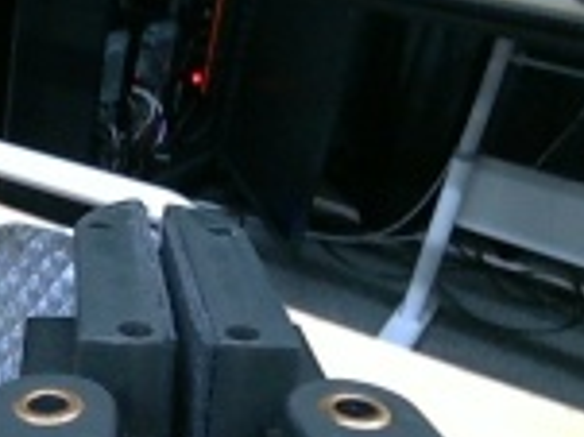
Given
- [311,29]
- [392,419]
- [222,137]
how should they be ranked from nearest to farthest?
[392,419] < [311,29] < [222,137]

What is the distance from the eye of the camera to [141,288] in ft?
0.290

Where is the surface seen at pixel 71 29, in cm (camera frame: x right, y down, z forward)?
(-41.9, -36.5, 157.2)

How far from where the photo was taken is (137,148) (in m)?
1.906

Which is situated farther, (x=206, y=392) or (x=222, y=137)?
(x=222, y=137)

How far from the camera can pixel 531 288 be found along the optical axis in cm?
206.5

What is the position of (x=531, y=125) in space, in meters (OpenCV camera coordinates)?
(0.468, -0.188, 1.889)

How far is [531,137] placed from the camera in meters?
1.897

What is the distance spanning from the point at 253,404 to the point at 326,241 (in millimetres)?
2007

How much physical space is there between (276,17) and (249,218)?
0.497 m

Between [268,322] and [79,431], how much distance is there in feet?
0.077

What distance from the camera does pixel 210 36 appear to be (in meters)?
2.098

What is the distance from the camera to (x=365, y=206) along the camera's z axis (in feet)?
6.997

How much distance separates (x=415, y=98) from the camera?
6.617ft

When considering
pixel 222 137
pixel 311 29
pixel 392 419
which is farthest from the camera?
pixel 222 137

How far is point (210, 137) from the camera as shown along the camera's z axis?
214.0cm

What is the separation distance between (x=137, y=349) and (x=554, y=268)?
207.0 centimetres

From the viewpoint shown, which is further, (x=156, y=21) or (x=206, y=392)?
(x=156, y=21)

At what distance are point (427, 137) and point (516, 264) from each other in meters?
0.358

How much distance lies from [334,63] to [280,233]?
1.208 ft

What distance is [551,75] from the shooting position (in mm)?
1842

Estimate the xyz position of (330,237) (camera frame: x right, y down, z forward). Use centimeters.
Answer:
(8.0, 4.7, 207.9)

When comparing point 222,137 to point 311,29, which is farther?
point 222,137
